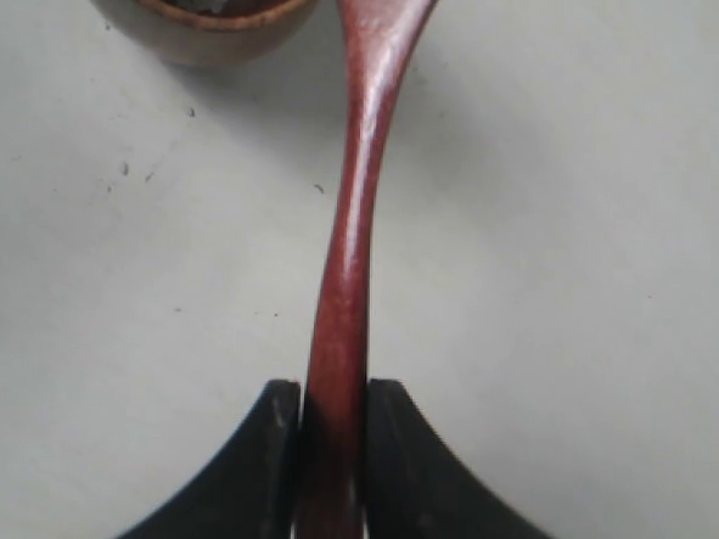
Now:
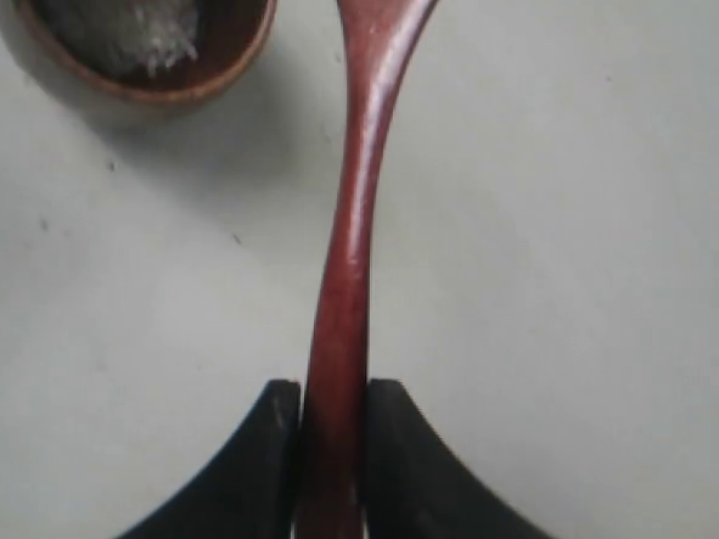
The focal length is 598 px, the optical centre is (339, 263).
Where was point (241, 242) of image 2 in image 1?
[324, 195]
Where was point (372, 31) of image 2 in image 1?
moved
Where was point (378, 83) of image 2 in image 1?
moved
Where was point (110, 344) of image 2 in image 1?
[191, 298]
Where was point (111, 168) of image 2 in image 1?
[191, 115]
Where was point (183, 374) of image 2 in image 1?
[264, 331]
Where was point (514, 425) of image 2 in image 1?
[626, 403]
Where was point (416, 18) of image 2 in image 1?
moved
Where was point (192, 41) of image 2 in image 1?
out of view
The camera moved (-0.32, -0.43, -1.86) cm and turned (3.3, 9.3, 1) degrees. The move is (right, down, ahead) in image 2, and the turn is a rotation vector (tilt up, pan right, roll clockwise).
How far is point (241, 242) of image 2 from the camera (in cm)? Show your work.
Match in image 1: (324, 195)
Lens distortion: small
Corrected for the turn = (324, 195) rotated by (-3.3, -9.3, -1) degrees = (225, 230)
Shift in x = 225 - 241 = -16 px
Pixels from centre = 225 - 339 = -114 px
Depth = (focal length · move right - pixels from centre · move ahead) / shift = (598 · (-0.32) - (-114) · (-1.86)) / (-16) = (-191.36 - 212.04) / (-16) = -403.4 / (-16) = 25.2 cm
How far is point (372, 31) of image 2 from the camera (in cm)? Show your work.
Match in image 1: it moved, so can't triangulate
Depth ≈ 11.4 cm
